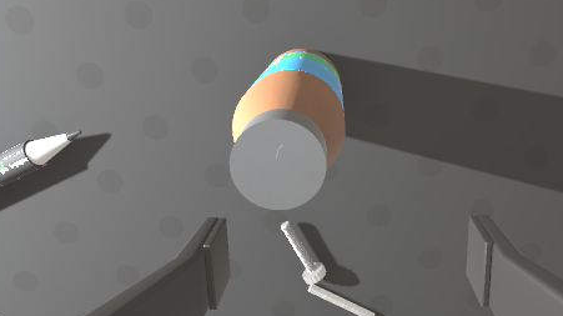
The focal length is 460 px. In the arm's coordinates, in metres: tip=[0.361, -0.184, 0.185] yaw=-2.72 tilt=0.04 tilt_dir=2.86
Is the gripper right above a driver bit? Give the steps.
Driver bit: at (341, 302)
Going straight down, the gripper lands at: (341, 139)
Offset right in the image ~ -0.001 m
Offset up in the image ~ -0.108 m
Image right, in the arm's axes = (cos(yaw), sin(yaw)) = (cos(-2.72), sin(-2.72)) = (-0.912, -0.409)
Image up, in the arm's axes = (-sin(yaw), cos(yaw)) = (0.409, -0.912)
Move = offset right * image right + offset up * image up = -0.001 * (-0.912, -0.409) + (-0.108) * (0.409, -0.912) = (-0.043, 0.099) m
Target = tip + move = (0.361, -0.184) + (-0.043, 0.099) = (0.318, -0.085) m
Distance to move = sqrt((-0.043)**2 + 0.099**2) = 0.108 m
Lined up (within 0.02 m)? 0.108 >= 0.02, so no
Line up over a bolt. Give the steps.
Bolt: at (311, 267)
Going straight down, the gripper lands at: (341, 139)
Offset right in the image ~ -0.019 m
Offset up in the image ~ -0.079 m
Image right, in the arm's axes = (cos(yaw), sin(yaw)) = (cos(-2.72), sin(-2.72)) = (-0.912, -0.409)
Image up, in the arm's axes = (-sin(yaw), cos(yaw)) = (0.409, -0.912)
Move = offset right * image right + offset up * image up = -0.019 * (-0.912, -0.409) + (-0.079) * (0.409, -0.912) = (-0.015, 0.080) m
Target = tip + move = (0.361, -0.184) + (-0.015, 0.080) = (0.346, -0.104) m
Distance to move = sqrt((-0.015)**2 + 0.080**2) = 0.081 m
Lined up already (within 0.02 m)? 0.081 >= 0.02, so no
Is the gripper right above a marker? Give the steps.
Marker: at (3, 169)
Going straight down, the gripper lands at: (341, 139)
Offset right in the image ~ -0.187 m
Offset up in the image ~ -0.008 m
Image right, in the arm's axes = (cos(yaw), sin(yaw)) = (cos(-2.72), sin(-2.72)) = (-0.912, -0.409)
Image up, in the arm's axes = (-sin(yaw), cos(yaw)) = (0.409, -0.912)
Move = offset right * image right + offset up * image up = -0.187 * (-0.912, -0.409) + (-0.008) * (0.409, -0.912) = (0.167, 0.084) m
Target = tip + move = (0.361, -0.184) + (0.167, 0.084) = (0.528, -0.100) m
Distance to move = sqrt(0.167**2 + 0.084**2) = 0.187 m
Lined up (within 0.02 m)? 0.187 >= 0.02, so no
